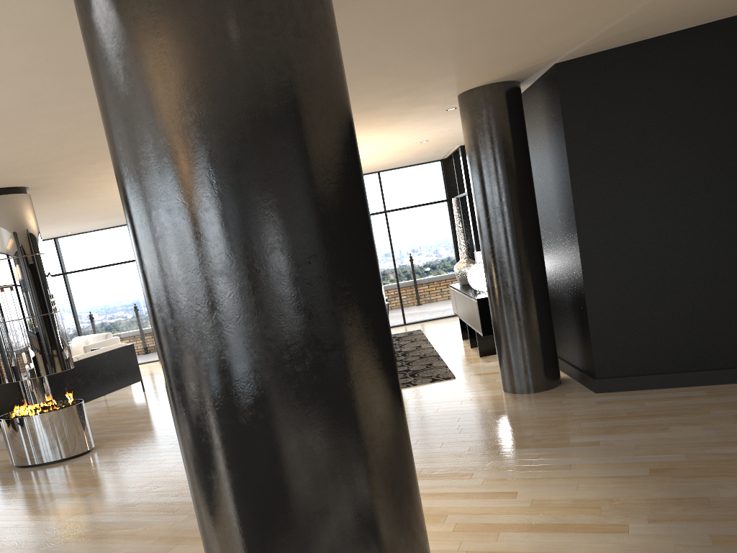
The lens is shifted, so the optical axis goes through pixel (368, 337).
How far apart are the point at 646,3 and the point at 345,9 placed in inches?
80.2

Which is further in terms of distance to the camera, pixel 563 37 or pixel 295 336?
pixel 563 37

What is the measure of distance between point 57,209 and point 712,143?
7501 mm

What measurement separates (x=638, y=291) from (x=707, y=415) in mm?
1167

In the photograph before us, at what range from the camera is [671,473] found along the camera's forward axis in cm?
371

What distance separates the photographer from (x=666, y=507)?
333 cm

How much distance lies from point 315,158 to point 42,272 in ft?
16.8

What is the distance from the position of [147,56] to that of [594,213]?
4092mm

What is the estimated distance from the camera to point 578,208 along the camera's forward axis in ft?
17.1

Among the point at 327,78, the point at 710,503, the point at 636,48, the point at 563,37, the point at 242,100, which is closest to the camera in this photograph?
the point at 242,100

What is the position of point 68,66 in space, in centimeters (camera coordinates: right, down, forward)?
(-148, -133, 313)

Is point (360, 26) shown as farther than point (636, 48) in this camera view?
No

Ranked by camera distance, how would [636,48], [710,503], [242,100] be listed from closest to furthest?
[242,100], [710,503], [636,48]

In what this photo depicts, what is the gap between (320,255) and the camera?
218cm

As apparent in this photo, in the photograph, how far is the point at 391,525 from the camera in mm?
2390

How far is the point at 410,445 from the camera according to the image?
256 cm

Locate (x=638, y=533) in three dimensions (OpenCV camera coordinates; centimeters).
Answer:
(133, 97, 312)

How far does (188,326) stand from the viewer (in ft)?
6.93

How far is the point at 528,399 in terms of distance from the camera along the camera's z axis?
5.63 metres

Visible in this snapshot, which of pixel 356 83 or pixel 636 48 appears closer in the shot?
pixel 356 83

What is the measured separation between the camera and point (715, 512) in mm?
3190

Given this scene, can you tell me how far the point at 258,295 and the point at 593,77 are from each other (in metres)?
4.05

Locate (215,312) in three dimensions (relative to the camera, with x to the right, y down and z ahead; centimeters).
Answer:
(-50, -8, 209)
